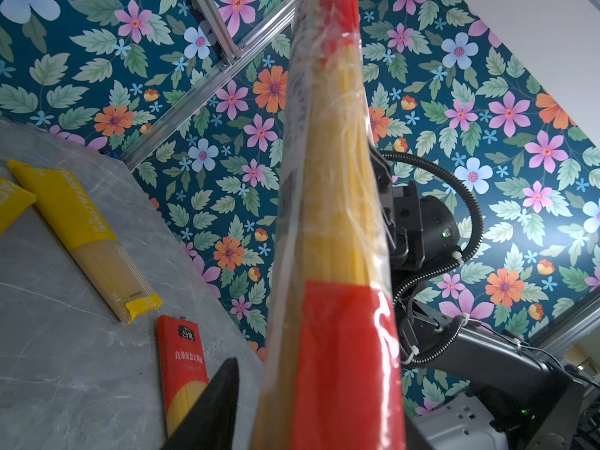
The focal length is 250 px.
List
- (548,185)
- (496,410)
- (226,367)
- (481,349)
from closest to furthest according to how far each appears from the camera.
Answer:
(226,367) < (481,349) < (496,410) < (548,185)

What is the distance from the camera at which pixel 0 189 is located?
12.02 inches

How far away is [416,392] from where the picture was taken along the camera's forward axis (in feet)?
2.10

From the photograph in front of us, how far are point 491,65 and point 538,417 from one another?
0.70 meters

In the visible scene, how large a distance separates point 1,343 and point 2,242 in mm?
124

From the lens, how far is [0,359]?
0.759ft

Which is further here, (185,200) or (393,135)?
(185,200)

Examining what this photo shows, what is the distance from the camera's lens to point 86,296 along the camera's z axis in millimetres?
342

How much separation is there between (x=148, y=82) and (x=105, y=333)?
0.51m

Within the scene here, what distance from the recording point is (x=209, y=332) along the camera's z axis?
0.52 m

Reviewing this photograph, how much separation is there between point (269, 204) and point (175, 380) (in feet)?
1.42

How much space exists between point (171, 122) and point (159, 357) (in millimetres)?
569

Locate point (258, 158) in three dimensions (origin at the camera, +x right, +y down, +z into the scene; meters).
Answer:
(-0.116, -0.169, 0.692)

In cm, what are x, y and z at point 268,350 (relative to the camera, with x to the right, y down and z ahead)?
(-0.8, 2.8, 6.1)

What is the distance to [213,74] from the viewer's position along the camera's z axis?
676 millimetres

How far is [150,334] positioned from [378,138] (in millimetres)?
634

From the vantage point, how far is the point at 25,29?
378 millimetres

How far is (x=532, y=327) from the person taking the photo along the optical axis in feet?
2.03

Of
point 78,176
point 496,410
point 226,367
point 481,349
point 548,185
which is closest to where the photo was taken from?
point 226,367

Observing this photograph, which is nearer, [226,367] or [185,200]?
[226,367]

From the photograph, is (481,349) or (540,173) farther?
(540,173)

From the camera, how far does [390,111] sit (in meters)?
0.66

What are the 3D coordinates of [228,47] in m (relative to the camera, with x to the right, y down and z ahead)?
(-0.174, -0.406, 0.617)
